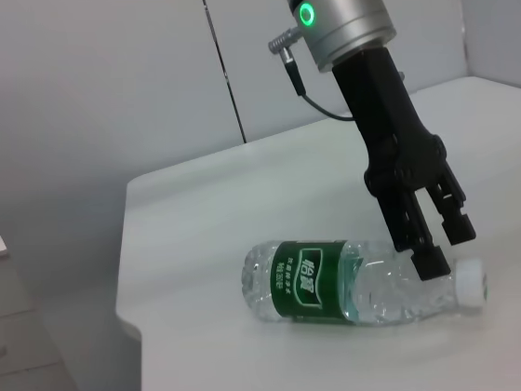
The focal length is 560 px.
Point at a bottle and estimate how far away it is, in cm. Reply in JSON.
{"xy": [363, 283], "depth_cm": 39.1}
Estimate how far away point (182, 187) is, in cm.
78.4
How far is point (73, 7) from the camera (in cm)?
77.0
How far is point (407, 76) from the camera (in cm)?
95.0
